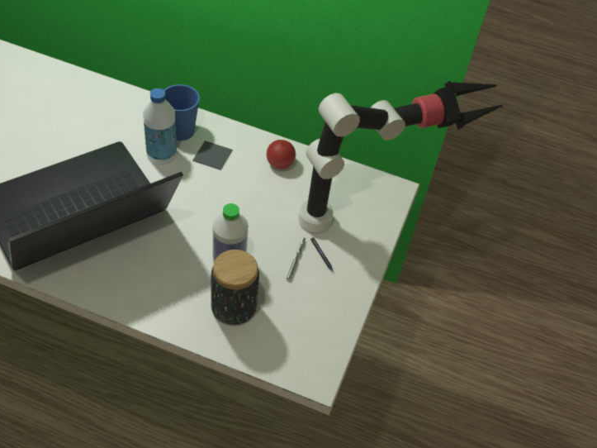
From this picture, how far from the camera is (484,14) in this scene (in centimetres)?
163.5

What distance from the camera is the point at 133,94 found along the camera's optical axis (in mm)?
1767

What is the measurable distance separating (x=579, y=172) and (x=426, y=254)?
0.745m

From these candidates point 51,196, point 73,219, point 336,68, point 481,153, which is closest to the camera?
point 73,219

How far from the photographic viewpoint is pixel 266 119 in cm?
210.6

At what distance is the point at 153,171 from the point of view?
1624 mm

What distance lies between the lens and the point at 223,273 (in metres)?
1.320

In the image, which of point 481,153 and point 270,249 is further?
point 481,153

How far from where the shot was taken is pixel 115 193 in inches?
61.38

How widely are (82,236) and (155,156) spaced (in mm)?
264

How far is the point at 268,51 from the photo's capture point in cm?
193.1

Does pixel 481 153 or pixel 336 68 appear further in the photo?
pixel 481 153

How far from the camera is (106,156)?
1622mm

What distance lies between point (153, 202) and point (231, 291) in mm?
263

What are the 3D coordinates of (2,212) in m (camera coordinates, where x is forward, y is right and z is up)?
(1.504, -0.576, 0.022)

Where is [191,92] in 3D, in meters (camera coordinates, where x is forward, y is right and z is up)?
(1.658, -0.232, 0.284)

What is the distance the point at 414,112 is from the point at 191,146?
0.500 m
